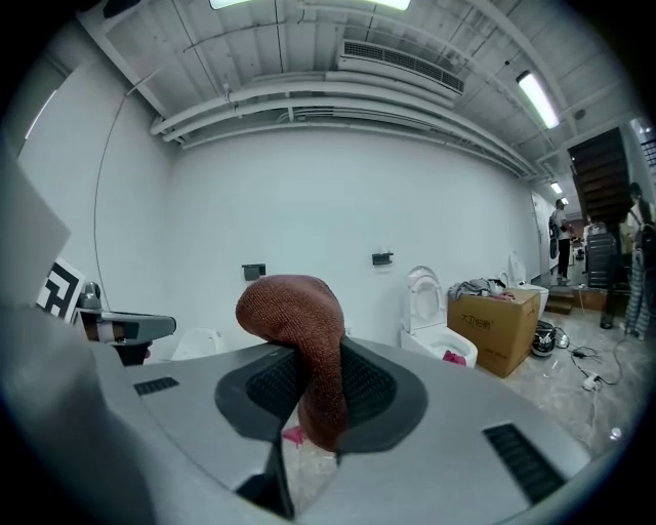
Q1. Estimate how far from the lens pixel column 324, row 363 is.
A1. Roughly 0.3 feet.

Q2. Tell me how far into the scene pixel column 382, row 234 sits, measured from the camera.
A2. Roughly 4.6 feet.

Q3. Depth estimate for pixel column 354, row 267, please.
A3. Roughly 4.5 feet.

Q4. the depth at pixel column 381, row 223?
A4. Roughly 4.6 feet.

